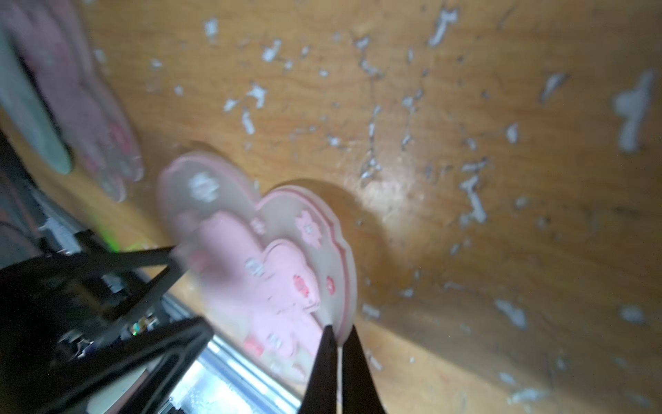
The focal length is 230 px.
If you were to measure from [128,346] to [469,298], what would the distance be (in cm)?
13.3

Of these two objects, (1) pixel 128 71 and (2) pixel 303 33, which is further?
(1) pixel 128 71

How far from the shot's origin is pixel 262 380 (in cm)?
18.6

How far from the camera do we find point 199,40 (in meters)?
0.087

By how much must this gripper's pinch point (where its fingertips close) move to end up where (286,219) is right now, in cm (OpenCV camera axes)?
(-2.0, -4.5, 0.2)

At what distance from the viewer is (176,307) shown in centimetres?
23.7

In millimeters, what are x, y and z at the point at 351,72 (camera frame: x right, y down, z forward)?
(5, -34, 64)

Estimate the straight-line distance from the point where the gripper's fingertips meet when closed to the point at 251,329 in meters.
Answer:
0.087

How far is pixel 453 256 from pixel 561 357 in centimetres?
3.9

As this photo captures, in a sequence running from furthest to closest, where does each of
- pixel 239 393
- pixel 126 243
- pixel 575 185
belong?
pixel 126 243
pixel 239 393
pixel 575 185

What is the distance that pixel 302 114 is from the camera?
0.253ft

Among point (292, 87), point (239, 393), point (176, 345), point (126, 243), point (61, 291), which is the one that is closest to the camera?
point (292, 87)

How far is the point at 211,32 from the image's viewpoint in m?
0.083

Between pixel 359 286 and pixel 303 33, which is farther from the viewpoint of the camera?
pixel 359 286

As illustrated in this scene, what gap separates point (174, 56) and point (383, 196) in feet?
0.336

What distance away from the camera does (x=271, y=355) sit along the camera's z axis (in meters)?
0.156

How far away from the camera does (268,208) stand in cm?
10.1

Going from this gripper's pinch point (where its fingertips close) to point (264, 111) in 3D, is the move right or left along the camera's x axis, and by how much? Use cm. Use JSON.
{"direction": "left", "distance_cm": 2.5}

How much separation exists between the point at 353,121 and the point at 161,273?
0.168m

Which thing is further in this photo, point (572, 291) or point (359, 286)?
point (359, 286)

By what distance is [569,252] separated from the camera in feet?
0.182

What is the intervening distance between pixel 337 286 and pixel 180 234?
0.404ft

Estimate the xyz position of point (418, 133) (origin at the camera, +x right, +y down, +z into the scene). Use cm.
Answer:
(2.3, -1.8, 6.2)

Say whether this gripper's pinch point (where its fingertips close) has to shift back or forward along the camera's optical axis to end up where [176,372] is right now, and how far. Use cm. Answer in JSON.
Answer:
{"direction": "forward", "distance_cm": 1.9}

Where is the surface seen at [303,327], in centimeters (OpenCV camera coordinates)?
(-1.5, 5.9, 12.0)

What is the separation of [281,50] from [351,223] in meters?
0.057

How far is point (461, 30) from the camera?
0.164ft
